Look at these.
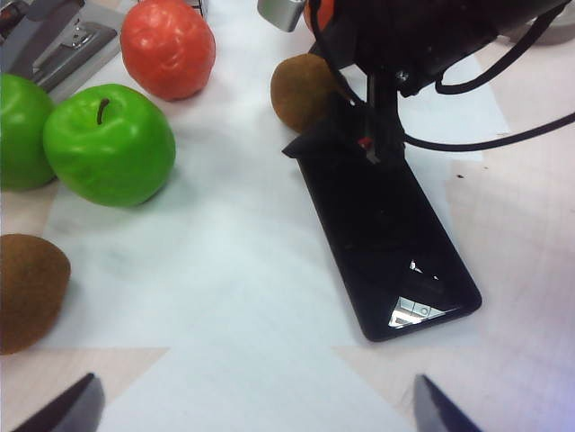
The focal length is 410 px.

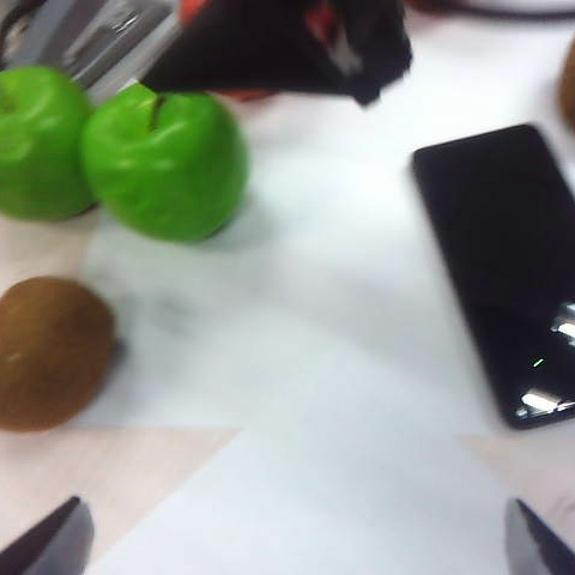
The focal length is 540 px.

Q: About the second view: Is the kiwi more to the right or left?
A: left
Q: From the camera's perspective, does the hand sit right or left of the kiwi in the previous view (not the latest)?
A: right
